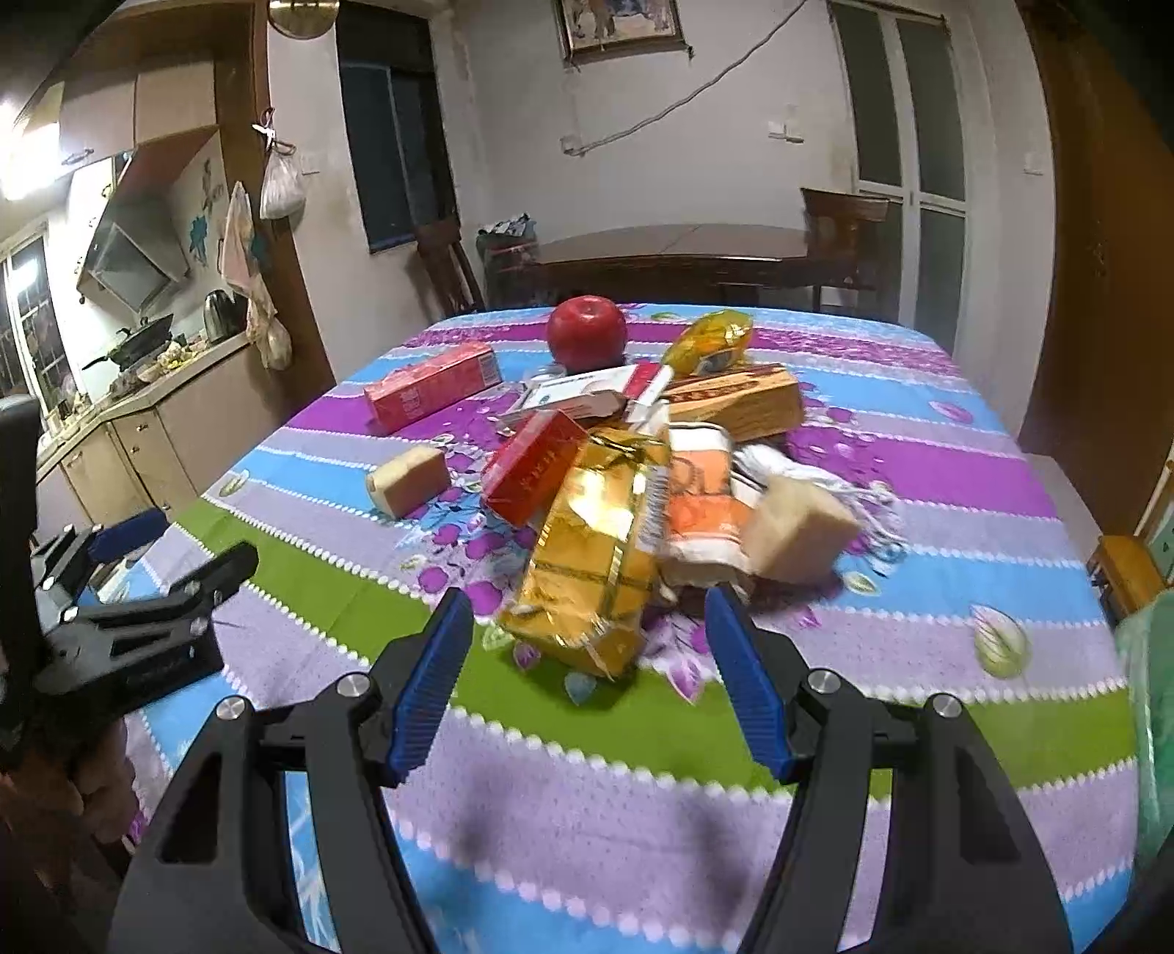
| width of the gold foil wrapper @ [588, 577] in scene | 5 centimetres |
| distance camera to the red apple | 39 centimetres |
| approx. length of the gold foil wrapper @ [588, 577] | 10 centimetres |
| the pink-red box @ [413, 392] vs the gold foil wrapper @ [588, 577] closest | the gold foil wrapper |
